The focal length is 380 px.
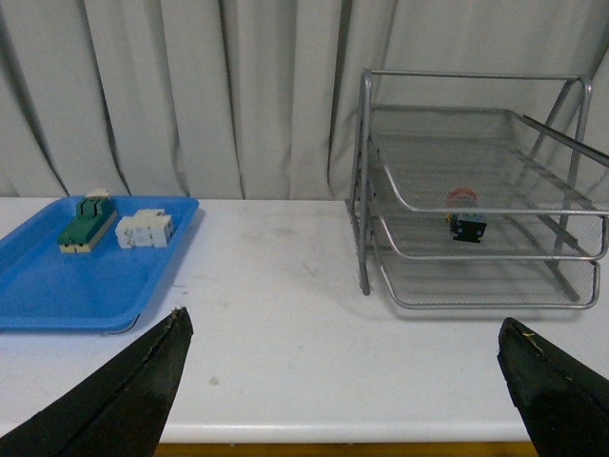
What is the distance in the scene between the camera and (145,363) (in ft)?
0.253

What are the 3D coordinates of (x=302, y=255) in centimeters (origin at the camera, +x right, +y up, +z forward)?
(-0.3, -3.3, 58.8)

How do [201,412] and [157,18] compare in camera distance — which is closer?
[201,412]

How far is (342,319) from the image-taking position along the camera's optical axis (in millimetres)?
466

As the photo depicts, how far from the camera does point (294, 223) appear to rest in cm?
68.3

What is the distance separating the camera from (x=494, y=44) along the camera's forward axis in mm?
583

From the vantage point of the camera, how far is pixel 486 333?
450 mm

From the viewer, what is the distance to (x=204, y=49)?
0.581 m

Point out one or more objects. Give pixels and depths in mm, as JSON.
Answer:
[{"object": "green-and-cream block", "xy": [84, 224], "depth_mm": 606}, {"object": "white block", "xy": [144, 229], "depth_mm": 585}]

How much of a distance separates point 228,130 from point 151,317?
351mm

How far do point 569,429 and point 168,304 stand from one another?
470mm

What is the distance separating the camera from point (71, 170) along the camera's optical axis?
702mm

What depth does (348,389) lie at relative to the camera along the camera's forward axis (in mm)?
378

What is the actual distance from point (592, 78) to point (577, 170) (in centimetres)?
24.1

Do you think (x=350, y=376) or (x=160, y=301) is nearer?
(x=350, y=376)

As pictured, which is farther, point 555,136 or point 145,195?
point 145,195

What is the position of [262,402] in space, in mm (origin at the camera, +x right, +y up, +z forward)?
(-40, -161, 363)

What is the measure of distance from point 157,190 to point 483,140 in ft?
1.995
